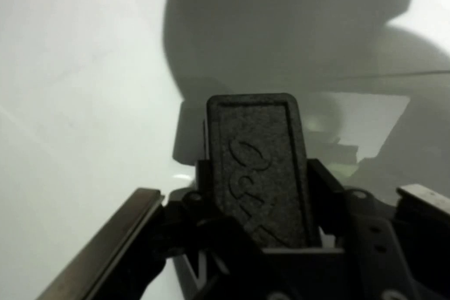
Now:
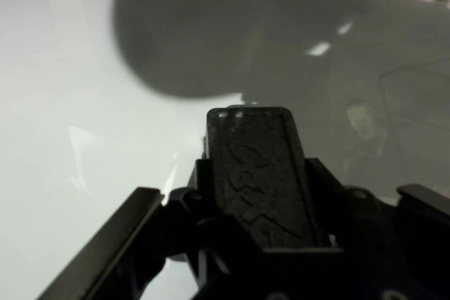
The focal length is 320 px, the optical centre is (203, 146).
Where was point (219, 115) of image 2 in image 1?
moved
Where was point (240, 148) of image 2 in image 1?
moved
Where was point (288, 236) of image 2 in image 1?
moved
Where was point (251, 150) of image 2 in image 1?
moved
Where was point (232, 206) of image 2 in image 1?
moved
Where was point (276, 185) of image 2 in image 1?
moved
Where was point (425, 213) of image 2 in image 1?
on the gripper
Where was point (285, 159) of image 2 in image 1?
moved
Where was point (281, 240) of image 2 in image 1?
moved
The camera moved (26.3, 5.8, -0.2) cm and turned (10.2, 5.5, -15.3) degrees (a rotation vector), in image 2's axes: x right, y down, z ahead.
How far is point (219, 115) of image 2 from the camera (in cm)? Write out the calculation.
Match in image 1: it moved, so can't triangulate
Estimated depth ≈ 17.6 cm
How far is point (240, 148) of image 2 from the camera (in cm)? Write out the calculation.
Match in image 1: it moved, so can't triangulate
Estimated depth ≈ 16.4 cm
